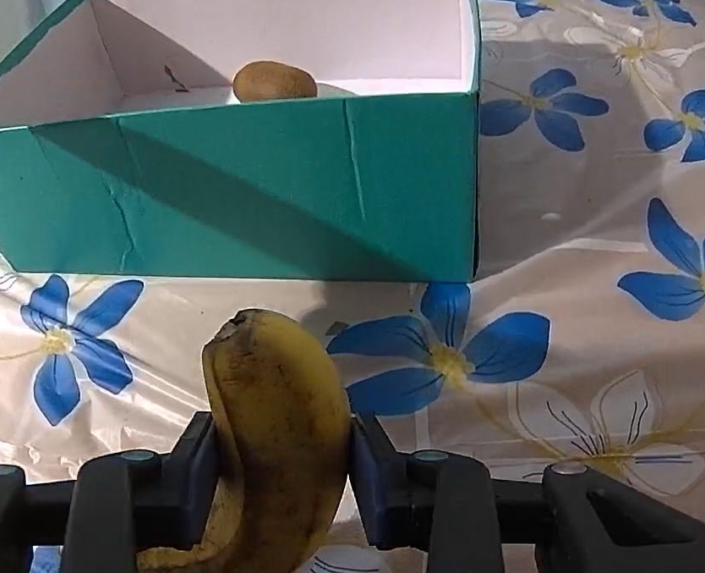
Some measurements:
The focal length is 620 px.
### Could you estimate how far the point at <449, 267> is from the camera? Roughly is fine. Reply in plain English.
From the lens, the point at <449, 267> is about 310 mm away.

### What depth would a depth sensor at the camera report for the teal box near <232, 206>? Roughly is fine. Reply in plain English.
The camera is separated from the teal box near <232, 206> by 296 mm.

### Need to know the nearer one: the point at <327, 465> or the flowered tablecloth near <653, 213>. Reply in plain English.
Weighing the point at <327, 465> against the flowered tablecloth near <653, 213> for camera distance, the nearer is the point at <327, 465>.

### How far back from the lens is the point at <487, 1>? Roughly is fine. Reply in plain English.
In this image, the depth of the point at <487, 1> is roughly 531 mm.

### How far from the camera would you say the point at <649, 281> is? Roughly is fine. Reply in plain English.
Looking through the camera, the point at <649, 281> is about 303 mm away.

